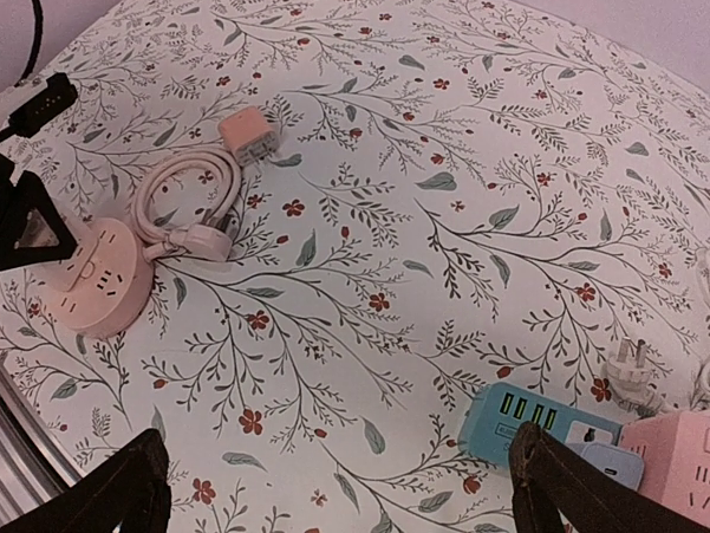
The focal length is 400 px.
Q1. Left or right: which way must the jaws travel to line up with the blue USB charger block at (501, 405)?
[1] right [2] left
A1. [1]

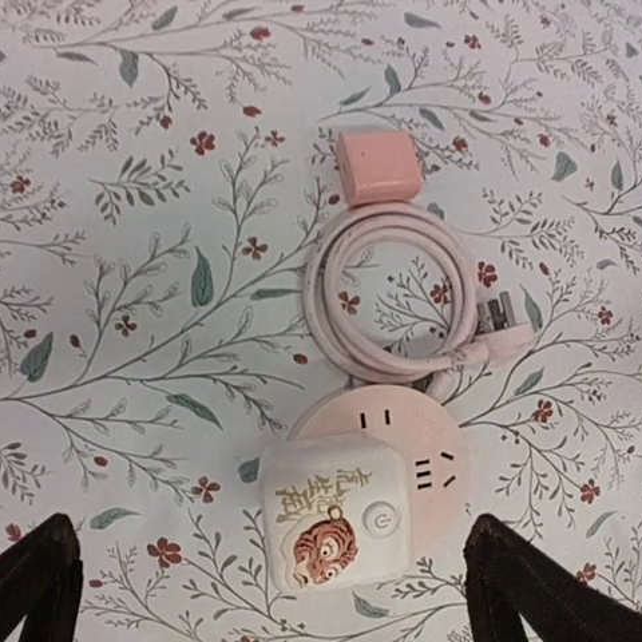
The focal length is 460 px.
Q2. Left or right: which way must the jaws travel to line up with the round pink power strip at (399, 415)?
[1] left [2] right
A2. [2]

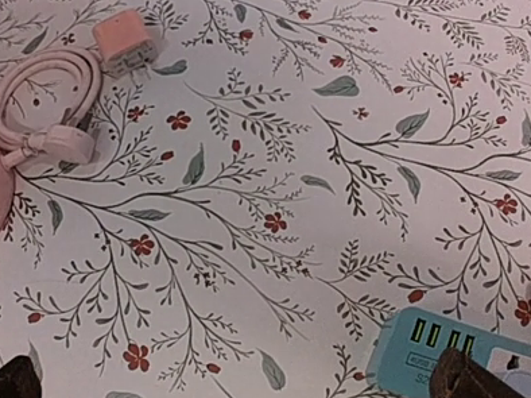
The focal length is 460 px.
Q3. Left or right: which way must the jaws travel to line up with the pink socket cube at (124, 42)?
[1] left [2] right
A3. [1]

